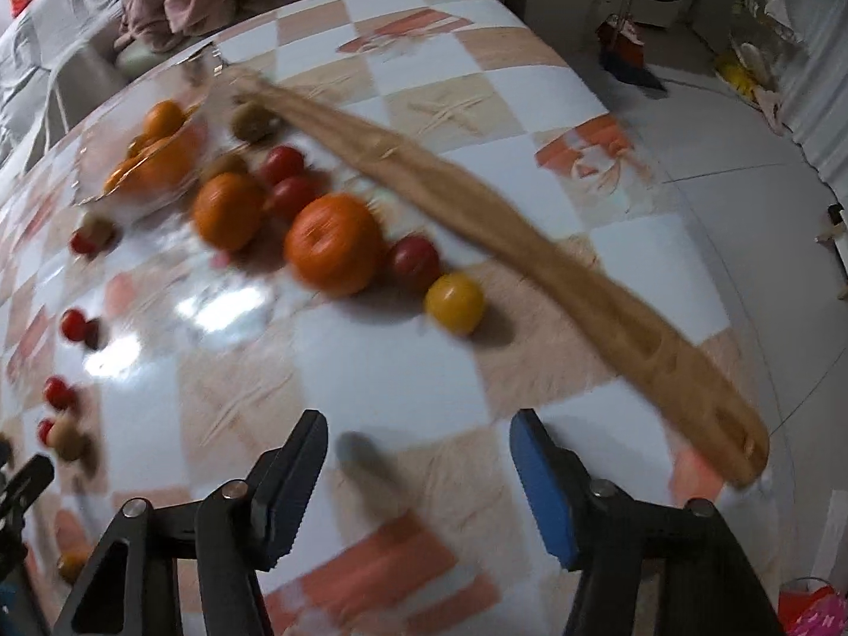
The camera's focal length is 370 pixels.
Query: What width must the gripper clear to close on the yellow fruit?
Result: roughly 22mm
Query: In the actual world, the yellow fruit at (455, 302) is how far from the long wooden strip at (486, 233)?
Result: roughly 34mm
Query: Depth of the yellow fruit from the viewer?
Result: roughly 126mm
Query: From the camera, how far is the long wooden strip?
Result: roughly 139mm
